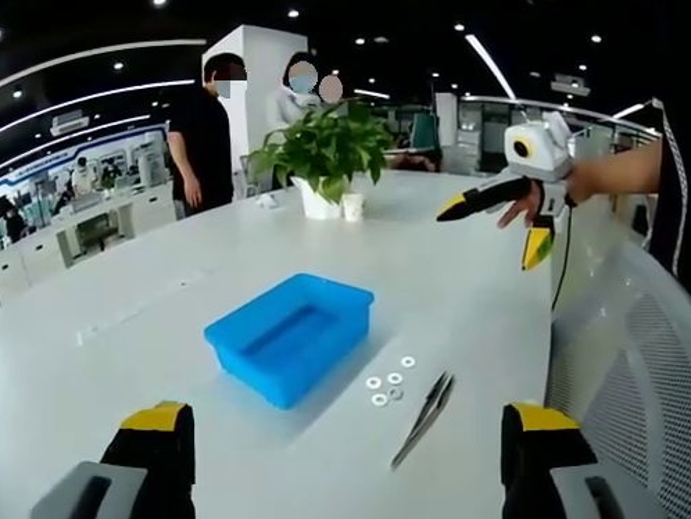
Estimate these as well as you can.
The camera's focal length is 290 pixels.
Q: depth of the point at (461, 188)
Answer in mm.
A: 1279
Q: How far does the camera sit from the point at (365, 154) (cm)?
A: 69.7
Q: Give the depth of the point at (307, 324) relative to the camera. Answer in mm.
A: 374
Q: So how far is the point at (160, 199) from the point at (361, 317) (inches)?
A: 121.2
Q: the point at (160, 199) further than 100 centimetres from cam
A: yes
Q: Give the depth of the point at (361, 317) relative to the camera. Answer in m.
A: 0.330
